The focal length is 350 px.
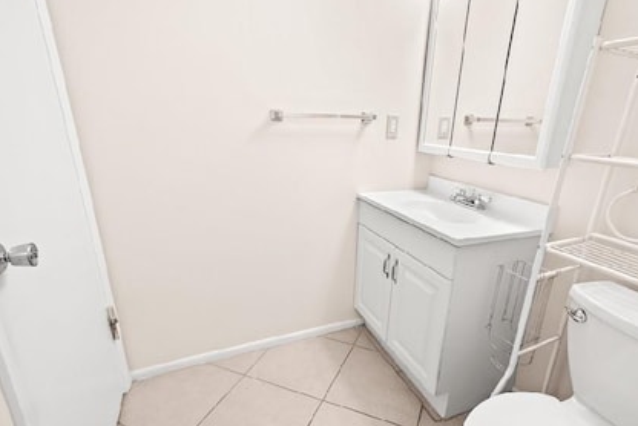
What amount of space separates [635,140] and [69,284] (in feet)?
5.98

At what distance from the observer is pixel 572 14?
3.69 ft

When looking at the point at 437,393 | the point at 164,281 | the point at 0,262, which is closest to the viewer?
the point at 0,262

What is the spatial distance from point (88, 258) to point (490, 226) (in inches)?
60.1

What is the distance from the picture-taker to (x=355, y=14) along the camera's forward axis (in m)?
1.61

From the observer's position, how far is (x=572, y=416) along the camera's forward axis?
3.01 ft

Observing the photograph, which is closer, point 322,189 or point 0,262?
point 0,262

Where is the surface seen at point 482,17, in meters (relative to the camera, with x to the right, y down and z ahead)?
(0.72, -0.84, 1.54)

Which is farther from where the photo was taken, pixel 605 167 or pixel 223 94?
pixel 223 94

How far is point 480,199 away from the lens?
154 centimetres

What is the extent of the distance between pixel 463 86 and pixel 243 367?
175 centimetres

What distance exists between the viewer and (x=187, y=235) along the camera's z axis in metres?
1.59

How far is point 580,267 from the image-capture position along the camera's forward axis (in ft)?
3.70

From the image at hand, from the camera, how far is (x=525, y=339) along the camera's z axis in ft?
4.46

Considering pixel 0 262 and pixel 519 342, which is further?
pixel 519 342

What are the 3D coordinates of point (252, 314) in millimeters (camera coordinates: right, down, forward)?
(-339, 543, 1805)

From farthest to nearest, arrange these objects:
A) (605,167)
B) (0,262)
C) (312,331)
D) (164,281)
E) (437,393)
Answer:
(312,331)
(164,281)
(437,393)
(605,167)
(0,262)

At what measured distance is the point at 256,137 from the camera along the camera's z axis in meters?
1.58

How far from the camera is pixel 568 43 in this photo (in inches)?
45.1

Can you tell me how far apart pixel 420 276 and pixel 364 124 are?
810 millimetres

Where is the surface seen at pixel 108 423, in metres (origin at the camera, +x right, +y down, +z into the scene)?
(-0.77, 0.79, 1.28)

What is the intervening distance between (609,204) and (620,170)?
111 mm

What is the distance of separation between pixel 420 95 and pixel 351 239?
0.83 metres
